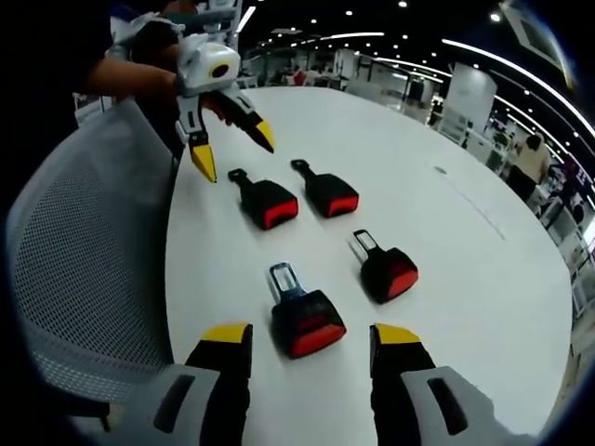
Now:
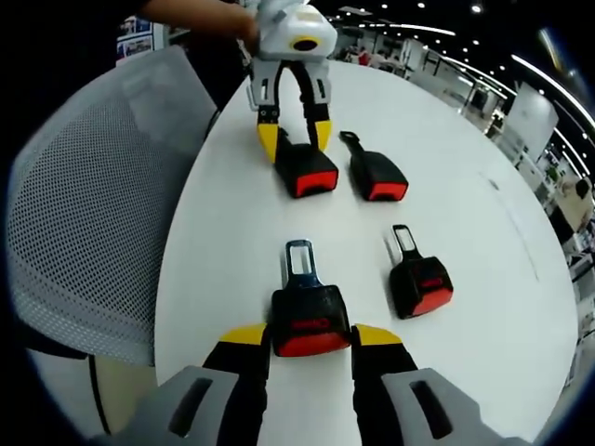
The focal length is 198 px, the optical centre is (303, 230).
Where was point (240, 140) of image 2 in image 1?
[206, 188]
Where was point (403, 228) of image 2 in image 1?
[363, 232]
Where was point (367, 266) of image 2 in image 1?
[340, 270]
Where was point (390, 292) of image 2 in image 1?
[364, 284]
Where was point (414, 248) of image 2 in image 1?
[375, 246]
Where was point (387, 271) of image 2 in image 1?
[357, 269]
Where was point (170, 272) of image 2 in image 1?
[175, 315]
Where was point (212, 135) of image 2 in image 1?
[178, 183]
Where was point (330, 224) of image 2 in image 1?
[300, 244]
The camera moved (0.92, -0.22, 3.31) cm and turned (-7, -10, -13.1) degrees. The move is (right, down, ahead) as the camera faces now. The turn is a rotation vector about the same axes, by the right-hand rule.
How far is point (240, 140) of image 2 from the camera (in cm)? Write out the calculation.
Match in image 1: (206, 188)
Lens distortion: too large to triangulate
Depth by eye: about 27.0 cm
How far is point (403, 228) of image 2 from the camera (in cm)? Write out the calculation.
Match in image 1: (363, 232)
Lens distortion: too large to triangulate
Depth by eye: about 18.9 cm
